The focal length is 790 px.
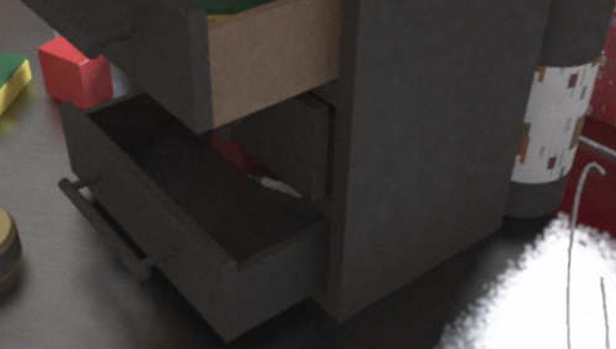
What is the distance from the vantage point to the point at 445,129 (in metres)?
0.584

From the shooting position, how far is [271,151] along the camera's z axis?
0.584m

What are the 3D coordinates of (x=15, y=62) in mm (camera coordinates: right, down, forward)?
(-332, -128, 879)

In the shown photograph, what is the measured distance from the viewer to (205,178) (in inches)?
29.01

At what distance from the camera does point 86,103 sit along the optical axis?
85.3cm

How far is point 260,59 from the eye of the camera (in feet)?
1.530

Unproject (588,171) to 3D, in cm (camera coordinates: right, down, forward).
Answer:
(27.2, -0.3, 79.0)

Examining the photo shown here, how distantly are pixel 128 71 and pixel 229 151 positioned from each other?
0.253 meters

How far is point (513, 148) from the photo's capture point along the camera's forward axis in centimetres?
66.2

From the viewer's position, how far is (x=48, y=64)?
0.854 meters

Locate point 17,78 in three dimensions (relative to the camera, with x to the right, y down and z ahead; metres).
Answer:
(-0.328, -0.109, 0.878)

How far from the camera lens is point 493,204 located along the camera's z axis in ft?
2.263

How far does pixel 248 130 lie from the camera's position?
0.599 metres
